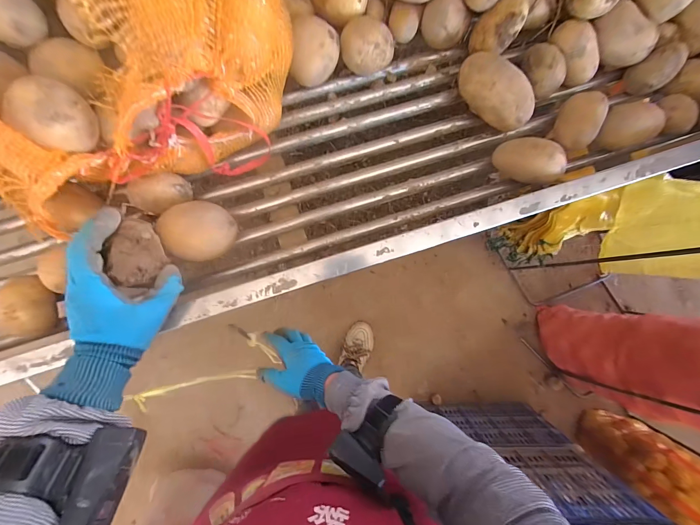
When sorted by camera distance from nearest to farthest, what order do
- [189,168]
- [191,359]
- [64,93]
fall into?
[64,93], [189,168], [191,359]

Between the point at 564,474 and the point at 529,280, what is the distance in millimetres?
704

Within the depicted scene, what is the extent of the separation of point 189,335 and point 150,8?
1180mm

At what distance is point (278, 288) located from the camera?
349 millimetres

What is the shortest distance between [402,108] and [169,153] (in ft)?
0.99

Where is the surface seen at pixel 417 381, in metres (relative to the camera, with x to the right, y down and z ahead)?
(0.271, 0.478, 1.245)

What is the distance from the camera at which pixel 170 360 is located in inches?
47.31

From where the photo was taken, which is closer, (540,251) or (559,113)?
(559,113)

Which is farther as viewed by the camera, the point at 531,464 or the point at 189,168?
the point at 531,464

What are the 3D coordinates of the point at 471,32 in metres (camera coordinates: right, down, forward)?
(0.162, -0.307, 0.412)

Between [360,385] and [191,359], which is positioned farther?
[191,359]

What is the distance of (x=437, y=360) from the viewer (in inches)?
50.25

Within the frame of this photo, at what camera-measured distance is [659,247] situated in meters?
0.77

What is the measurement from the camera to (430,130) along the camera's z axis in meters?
0.43

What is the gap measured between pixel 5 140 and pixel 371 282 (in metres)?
1.10

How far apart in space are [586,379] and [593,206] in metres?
0.65

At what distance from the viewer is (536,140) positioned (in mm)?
378

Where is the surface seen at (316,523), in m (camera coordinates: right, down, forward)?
(-0.025, 0.199, 0.236)

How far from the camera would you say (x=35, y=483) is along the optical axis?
218 mm

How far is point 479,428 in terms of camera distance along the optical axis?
1100mm

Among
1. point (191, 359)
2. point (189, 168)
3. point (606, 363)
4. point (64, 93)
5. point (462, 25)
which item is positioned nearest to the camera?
point (64, 93)

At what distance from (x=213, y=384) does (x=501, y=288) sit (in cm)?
126.5

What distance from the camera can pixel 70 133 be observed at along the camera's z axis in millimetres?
281
